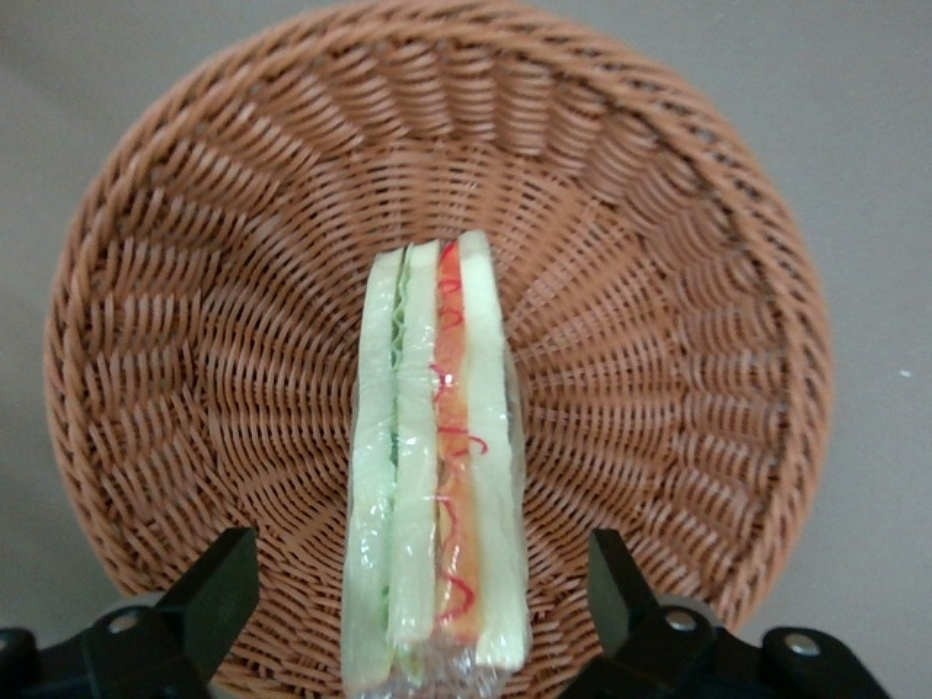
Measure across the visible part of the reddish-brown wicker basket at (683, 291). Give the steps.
Actual span ≈ 28.7 cm
Opposite edges: (45, 349), (830, 349)
Span in pixels = 830 - 45 = 785 px
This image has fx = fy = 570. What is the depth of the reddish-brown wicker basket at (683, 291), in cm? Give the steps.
Depth = focal length · actual span / span in pixels = 570 · 28.7 / 785 = 20.8 cm
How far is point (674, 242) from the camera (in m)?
0.220
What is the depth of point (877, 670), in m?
0.288
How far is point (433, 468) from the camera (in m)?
0.168
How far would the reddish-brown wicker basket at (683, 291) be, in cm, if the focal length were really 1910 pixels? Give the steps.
Depth = focal length · actual span / span in pixels = 1910 · 28.7 / 785 = 69.8 cm
